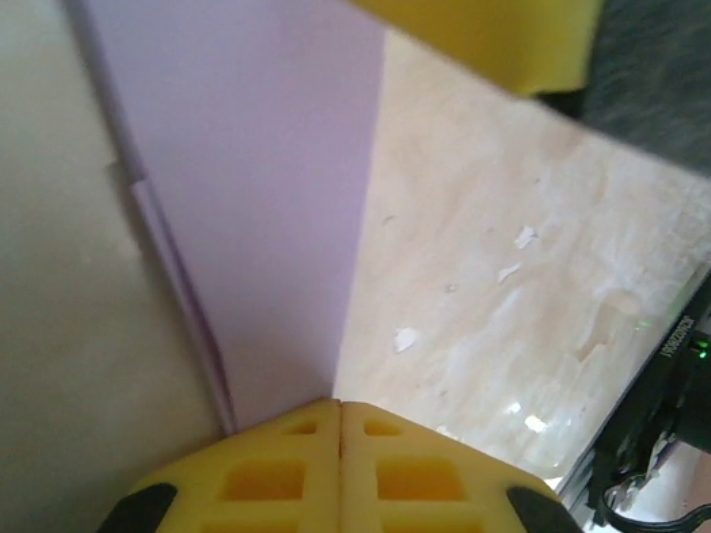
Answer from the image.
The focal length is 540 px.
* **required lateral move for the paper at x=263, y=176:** left
